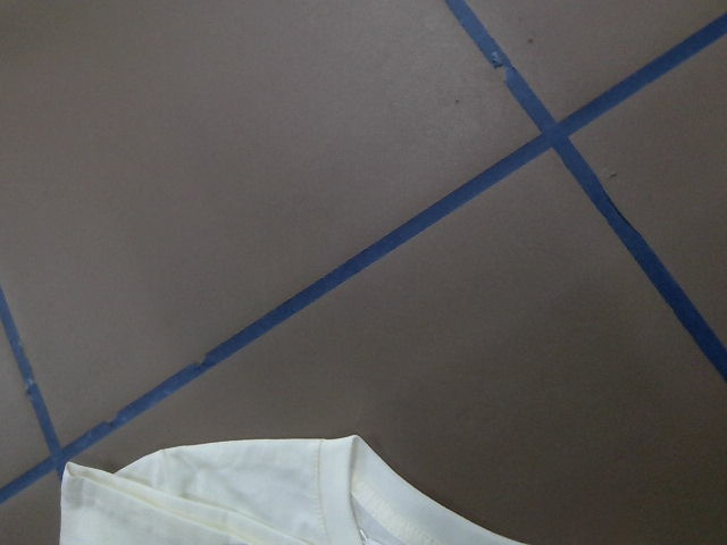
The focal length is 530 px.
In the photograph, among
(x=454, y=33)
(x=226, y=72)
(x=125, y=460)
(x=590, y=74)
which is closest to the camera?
(x=590, y=74)

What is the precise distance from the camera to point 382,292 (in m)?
0.317

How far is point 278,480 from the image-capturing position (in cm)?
31.6

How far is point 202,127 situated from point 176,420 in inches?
7.94

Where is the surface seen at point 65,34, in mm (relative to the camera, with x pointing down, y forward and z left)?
(-192, 424, 243)

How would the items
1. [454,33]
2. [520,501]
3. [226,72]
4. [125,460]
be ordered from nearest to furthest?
1. [520,501]
2. [454,33]
3. [125,460]
4. [226,72]

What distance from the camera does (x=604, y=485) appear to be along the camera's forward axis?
10.60 inches

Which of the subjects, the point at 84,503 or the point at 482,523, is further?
the point at 84,503

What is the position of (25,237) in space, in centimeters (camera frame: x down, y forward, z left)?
(-2.6, 40.6, 26.3)

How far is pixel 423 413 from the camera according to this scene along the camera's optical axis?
0.984 feet

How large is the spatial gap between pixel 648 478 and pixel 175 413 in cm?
27.9

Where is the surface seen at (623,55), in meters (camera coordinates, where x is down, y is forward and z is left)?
(-0.122, 0.296, -0.146)

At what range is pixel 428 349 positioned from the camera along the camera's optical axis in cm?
30.4

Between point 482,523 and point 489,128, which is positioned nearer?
point 482,523

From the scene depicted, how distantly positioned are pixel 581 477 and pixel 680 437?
53mm

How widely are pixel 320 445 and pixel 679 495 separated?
0.190m

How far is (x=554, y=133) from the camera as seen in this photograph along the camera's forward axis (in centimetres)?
30.0

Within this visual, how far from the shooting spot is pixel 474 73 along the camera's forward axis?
0.320 meters

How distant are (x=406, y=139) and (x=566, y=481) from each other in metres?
0.215

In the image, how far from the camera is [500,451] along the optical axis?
0.286 metres

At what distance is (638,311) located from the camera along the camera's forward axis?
0.904ft

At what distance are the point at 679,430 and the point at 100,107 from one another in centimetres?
43.8

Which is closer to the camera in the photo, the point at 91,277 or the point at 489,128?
the point at 489,128
